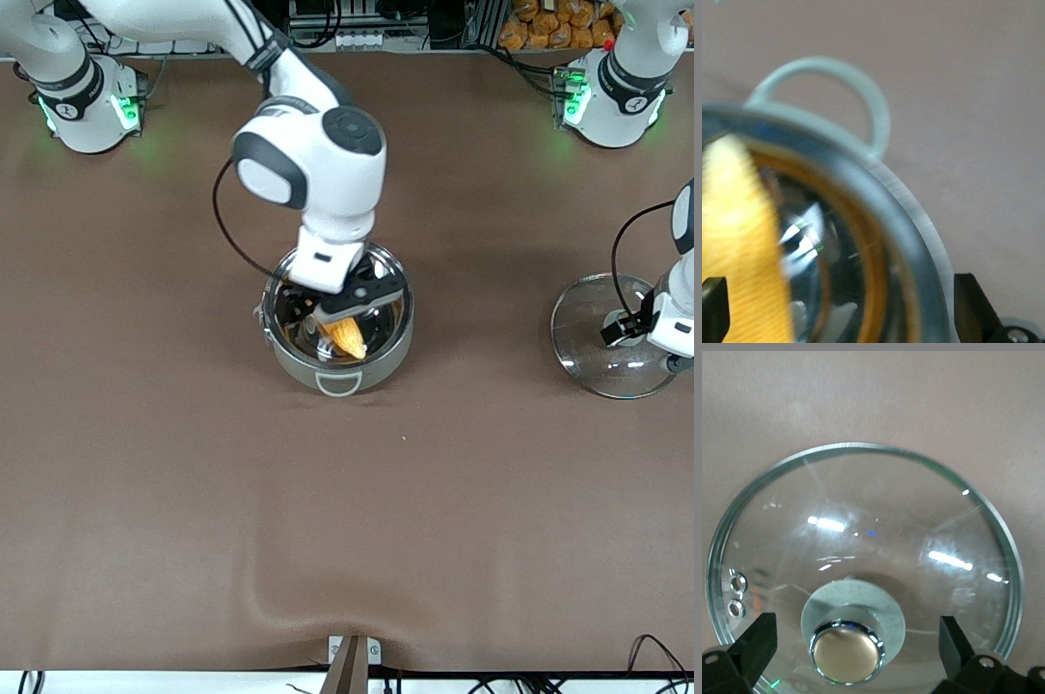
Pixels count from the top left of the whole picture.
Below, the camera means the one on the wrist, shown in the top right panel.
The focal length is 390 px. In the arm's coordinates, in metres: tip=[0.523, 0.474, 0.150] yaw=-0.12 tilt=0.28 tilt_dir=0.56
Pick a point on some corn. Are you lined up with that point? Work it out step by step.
Corn: pixel (736, 238)
Where the gripper would land: (819, 237)
Gap right in the image ≈ -0.046 m
Gap up in the image ≈ 0.015 m
Image right, in the arm's axes = (cos(yaw), sin(yaw)) = (cos(-0.12), sin(-0.12)) = (0.993, -0.120)
Image up, in the arm's axes = (-sin(yaw), cos(yaw)) = (0.120, 0.993)
Move = gap right × image right + gap up × image up = -0.046 × (0.993, -0.120) + 0.015 × (0.120, 0.993) = (-0.044, 0.020) m
New position = tip + move = (0.523, 0.474) + (-0.044, 0.020) = (0.479, 0.494) m
Length of the move = √((-0.044)² + 0.020²) = 0.048 m
Lined up (within 0.02 m)? 0.048 ≥ 0.02, so no
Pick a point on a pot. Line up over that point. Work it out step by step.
Pot: pixel (890, 198)
Where the gripper would land: (819, 237)
Gap right in the image ≈ 0.027 m
Gap up in the image ≈ 0.033 m
Image right, in the arm's axes = (cos(yaw), sin(yaw)) = (cos(-0.12), sin(-0.12)) = (0.993, -0.120)
Image up, in the arm's axes = (-sin(yaw), cos(yaw)) = (0.120, 0.993)
Move = gap right × image right + gap up × image up = 0.027 × (0.993, -0.120) + 0.033 × (0.120, 0.993) = (0.031, 0.030) m
New position = tip + move = (0.523, 0.474) + (0.031, 0.030) = (0.554, 0.504) m
Length of the move = √(0.031² + 0.030²) = 0.043 m
Lined up already (within 0.02 m)? 0.043 ≥ 0.02, so no
